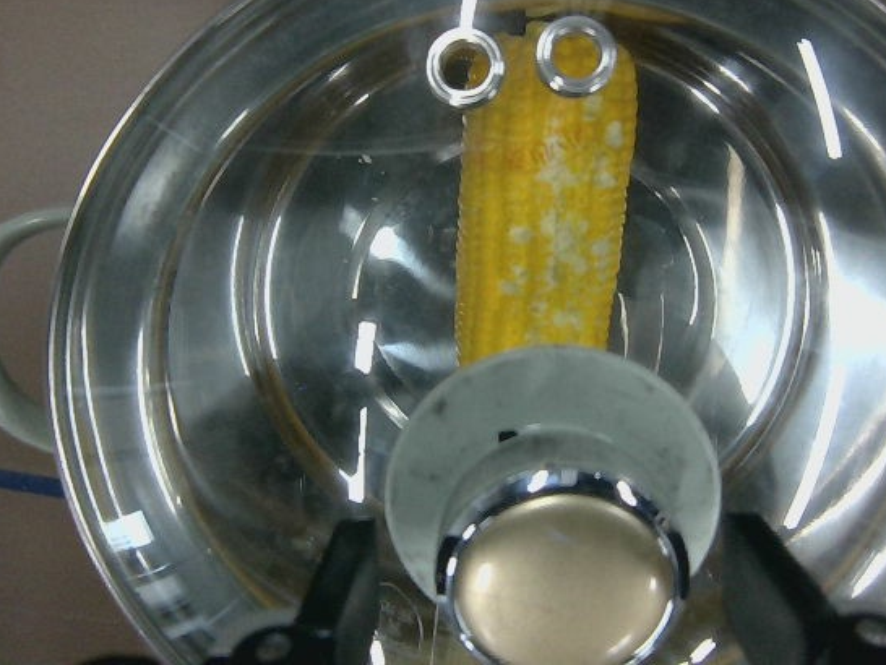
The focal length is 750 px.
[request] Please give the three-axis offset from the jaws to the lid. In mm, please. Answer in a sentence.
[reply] Relative to the jaws and in their own frame, the lid is 71 millimeters right, 91 millimeters up and 90 millimeters forward.
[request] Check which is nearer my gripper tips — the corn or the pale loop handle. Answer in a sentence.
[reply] Weighing the corn against the pale loop handle, the one closer to the hand is the corn.
